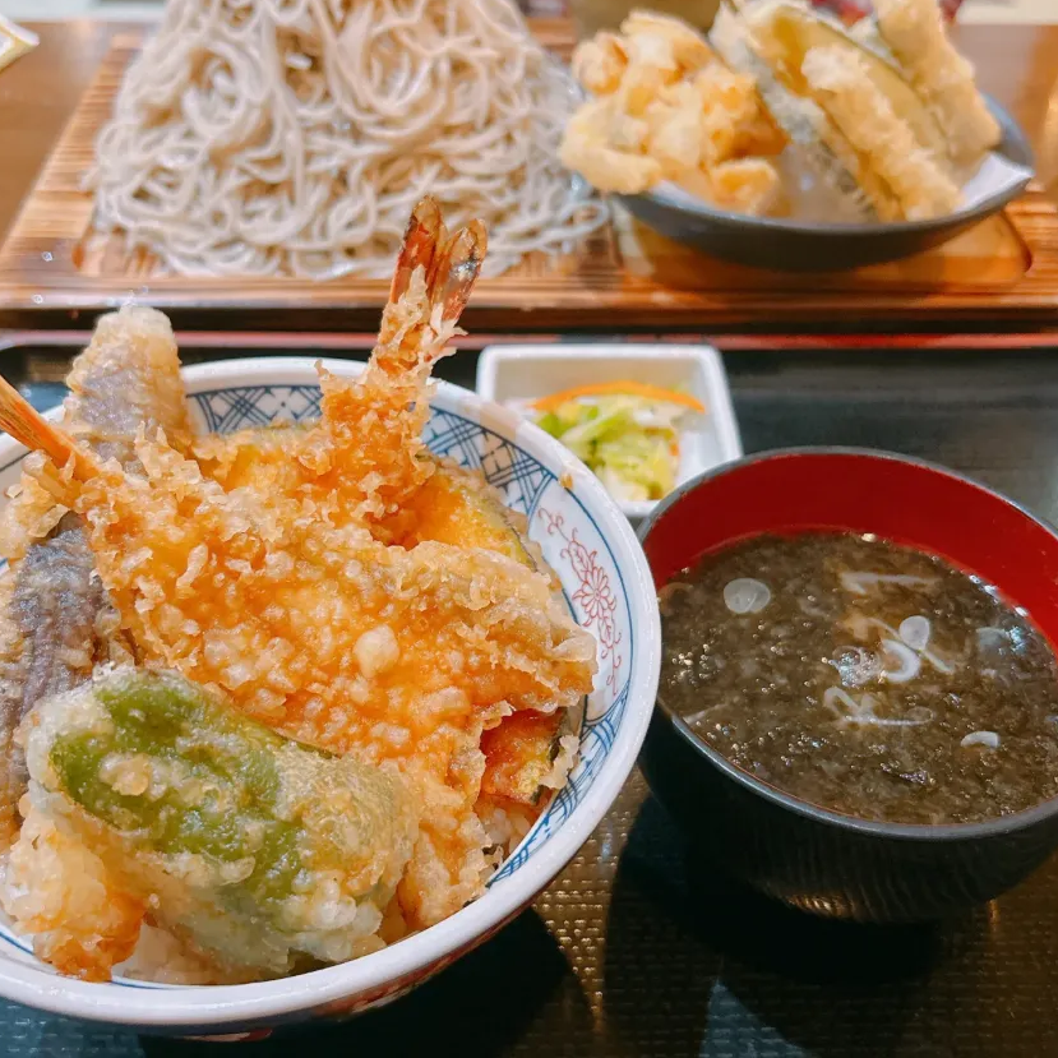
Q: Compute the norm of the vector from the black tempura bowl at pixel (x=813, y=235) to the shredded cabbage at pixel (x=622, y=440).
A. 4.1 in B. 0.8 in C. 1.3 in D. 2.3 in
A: A.
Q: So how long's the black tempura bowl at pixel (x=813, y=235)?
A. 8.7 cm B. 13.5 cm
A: B.
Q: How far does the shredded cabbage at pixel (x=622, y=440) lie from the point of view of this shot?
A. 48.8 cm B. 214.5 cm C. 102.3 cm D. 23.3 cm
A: A.
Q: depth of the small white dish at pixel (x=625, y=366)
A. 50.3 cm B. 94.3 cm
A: A.
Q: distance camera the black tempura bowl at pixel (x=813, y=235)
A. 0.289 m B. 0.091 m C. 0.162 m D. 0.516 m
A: D.
